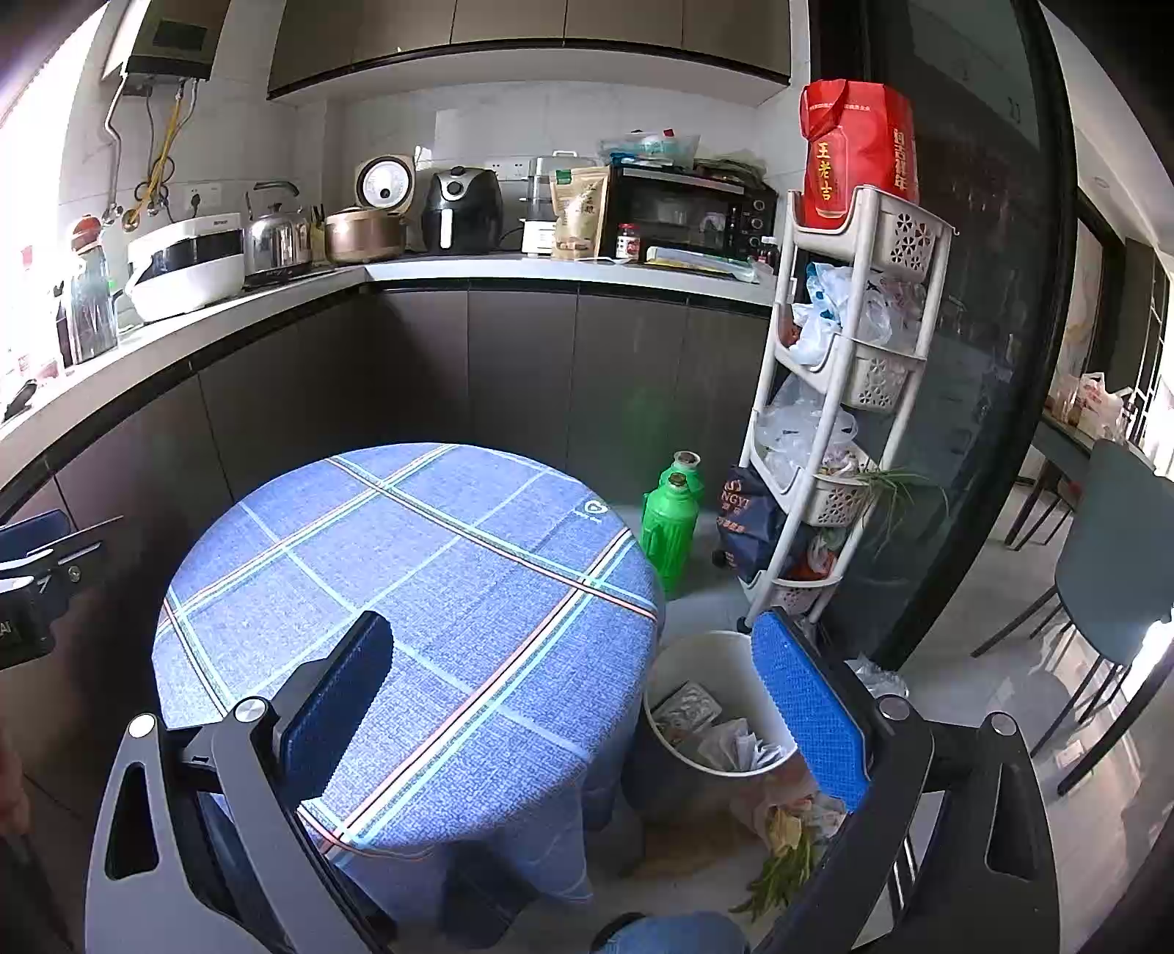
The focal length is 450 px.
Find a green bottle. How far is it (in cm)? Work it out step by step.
Location: (670, 511)
Edge pixels: (641, 526), (691, 537)
Size in pixels = √((691 − 641)² + (537 − 526)²) = 51 px
True size ≈ 12.9 cm
Distance = focal length × true size ÷ size in pixels = 450 × 12.9 ÷ 51 = 113.8 cm
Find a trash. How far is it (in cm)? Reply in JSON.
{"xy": [878, 680], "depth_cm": 73.2}
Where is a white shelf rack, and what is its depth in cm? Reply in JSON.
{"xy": [886, 233], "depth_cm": 54.7}
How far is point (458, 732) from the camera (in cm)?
29.7
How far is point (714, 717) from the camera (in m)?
0.548
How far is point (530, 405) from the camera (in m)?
1.296
